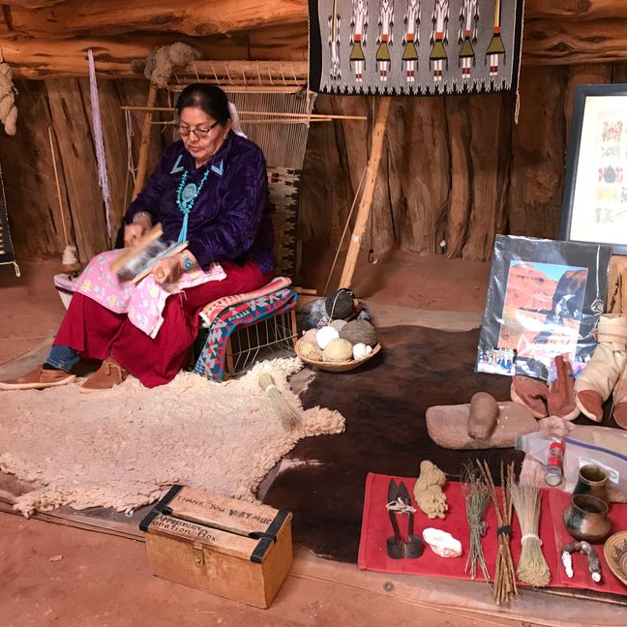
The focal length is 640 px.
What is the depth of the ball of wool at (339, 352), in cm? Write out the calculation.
Edges: (322, 350), (352, 350)
Real span ≈ 14.2 cm
Span in the image = 352 - 322 = 30 px
Distance = focal length × real span / span in the image = 640 × 14.2 / 30 = 302.9 cm
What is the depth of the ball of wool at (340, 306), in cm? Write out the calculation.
Edges: (340, 288), (340, 319)
Real span ≈ 16.0 cm
Span in the image = 319 - 288 = 31 px
Distance = focal length × real span / span in the image = 640 × 16.0 / 31 = 330.3 cm
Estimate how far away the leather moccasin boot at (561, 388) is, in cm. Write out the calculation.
Edges: (558, 355), (567, 420)
Real span ≈ 27.5 cm
Span in the image = √((567 - 558)² + (420 - 355)²) = 66 px
Distance = focal length × real span / span in the image = 640 × 27.5 / 66 = 266.7 cm
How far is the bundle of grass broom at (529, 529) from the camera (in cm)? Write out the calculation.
Edges: (528, 485), (534, 587)
Real span ≈ 29.6 cm
Span in the image = √((534 - 528)² + (587 - 485)²) = 102 px
Distance = focal length × real span / span in the image = 640 × 29.6 / 102 = 185.7 cm
